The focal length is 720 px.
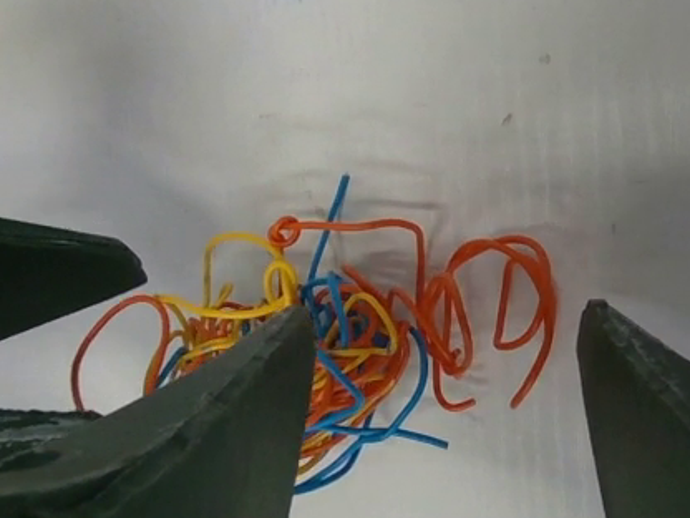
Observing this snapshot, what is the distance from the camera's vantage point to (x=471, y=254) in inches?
7.15

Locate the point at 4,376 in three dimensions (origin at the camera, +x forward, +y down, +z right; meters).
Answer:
(0.412, 0.061, -0.178)

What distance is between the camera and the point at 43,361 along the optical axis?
373mm

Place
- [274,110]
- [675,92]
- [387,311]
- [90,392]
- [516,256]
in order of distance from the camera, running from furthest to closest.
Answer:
[90,392] > [274,110] > [387,311] > [516,256] > [675,92]

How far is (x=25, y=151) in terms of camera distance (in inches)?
13.72

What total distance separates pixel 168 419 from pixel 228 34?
170mm

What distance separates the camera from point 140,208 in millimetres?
289

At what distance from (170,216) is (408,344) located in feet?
0.387

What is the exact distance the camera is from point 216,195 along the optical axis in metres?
0.254

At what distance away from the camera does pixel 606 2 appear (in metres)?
0.145

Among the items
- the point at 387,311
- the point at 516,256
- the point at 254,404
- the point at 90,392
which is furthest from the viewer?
the point at 90,392

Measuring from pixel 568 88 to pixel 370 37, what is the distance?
6.1cm

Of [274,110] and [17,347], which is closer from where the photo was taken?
[274,110]

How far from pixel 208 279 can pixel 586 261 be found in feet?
0.479

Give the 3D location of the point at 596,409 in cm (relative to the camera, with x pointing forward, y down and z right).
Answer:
(12.6, 2.7, 4.6)

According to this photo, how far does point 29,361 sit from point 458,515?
0.865ft

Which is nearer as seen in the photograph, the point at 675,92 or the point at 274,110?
the point at 675,92

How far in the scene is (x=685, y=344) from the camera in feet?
0.479

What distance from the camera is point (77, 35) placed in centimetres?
30.0

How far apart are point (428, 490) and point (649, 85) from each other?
5.07 inches

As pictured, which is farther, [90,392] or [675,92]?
[90,392]

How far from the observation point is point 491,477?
191mm

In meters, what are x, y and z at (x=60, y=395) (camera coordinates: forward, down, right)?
(0.367, 0.065, -0.133)
